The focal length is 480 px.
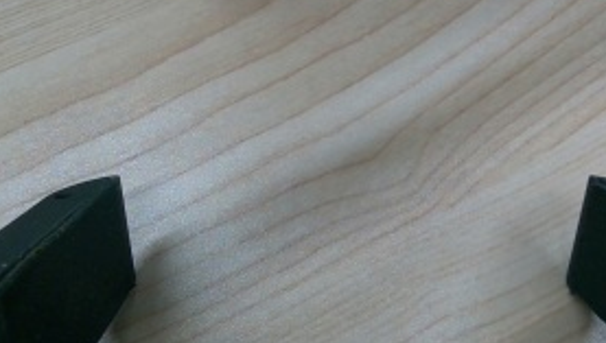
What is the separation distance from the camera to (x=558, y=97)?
0.159m

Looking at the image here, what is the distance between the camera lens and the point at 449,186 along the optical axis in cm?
14.3

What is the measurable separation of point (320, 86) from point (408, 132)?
1.31 inches

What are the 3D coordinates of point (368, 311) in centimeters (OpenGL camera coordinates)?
(1.8, -3.8, -12.5)

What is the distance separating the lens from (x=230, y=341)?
4.78 inches

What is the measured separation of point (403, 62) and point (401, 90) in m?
0.013

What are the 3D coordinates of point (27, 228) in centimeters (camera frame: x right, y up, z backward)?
(-4.5, -0.9, -7.8)

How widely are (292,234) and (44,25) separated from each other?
0.122 metres

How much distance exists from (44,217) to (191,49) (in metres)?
0.102

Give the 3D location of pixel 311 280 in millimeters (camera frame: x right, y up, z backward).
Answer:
(2, -30, -129)

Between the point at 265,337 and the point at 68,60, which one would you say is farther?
the point at 68,60

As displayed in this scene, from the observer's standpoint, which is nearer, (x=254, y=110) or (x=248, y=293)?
(x=248, y=293)

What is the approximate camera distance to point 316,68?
0.542 ft

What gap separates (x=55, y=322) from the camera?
0.076 meters

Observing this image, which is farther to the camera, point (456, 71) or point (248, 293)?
point (456, 71)

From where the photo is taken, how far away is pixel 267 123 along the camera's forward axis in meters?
0.155

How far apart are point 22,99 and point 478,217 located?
15.1cm

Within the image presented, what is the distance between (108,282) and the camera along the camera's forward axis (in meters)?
0.093

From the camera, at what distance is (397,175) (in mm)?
145

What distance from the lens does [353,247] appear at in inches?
5.27
